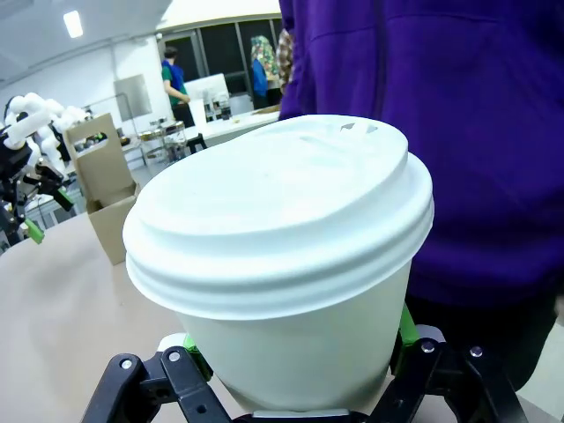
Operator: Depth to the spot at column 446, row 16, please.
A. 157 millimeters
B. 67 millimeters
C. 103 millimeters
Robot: A. 157 millimeters
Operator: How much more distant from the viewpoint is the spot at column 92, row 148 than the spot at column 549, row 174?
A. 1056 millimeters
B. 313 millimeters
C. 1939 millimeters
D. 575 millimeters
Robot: B. 313 millimeters
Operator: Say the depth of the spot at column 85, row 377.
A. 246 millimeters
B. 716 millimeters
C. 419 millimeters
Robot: A. 246 millimeters
